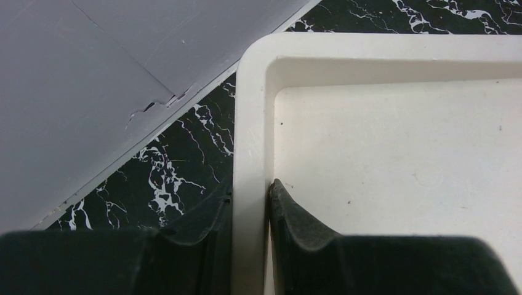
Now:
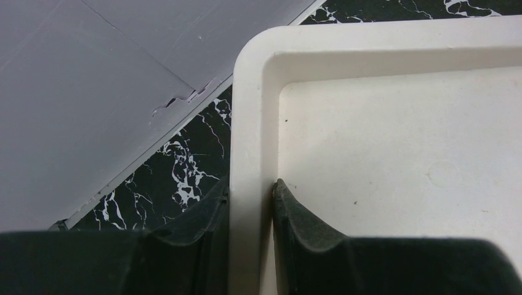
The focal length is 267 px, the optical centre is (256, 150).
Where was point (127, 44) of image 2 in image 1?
[109, 43]
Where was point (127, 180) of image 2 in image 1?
[99, 188]
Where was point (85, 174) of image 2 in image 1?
[52, 182]
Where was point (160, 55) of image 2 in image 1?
[142, 57]
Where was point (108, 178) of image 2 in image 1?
[76, 186]
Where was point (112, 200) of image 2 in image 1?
[80, 209]
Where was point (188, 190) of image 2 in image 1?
[166, 198]
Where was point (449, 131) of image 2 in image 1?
[435, 126]
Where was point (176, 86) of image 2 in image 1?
[156, 90]
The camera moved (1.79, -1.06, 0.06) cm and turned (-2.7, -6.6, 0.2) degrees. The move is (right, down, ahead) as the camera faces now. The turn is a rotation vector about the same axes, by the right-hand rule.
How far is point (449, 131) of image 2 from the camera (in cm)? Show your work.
Match in image 1: (435, 126)
Lens distortion: small
Corrected for the turn = (435, 126) rotated by (2.7, 6.6, -0.2) degrees = (485, 110)
Shift in x = 485 − 449 = 36 px
Pixels from centre = 485 − 256 = 229 px
Depth = (focal length × move right − pixels from centre × move ahead) ÷ shift = (267 × 1.79 − 229 × 0.06) ÷ 36 = (477.93 − 13.74) ÷ 36 = 464.19 ÷ 36 = 12.9 cm
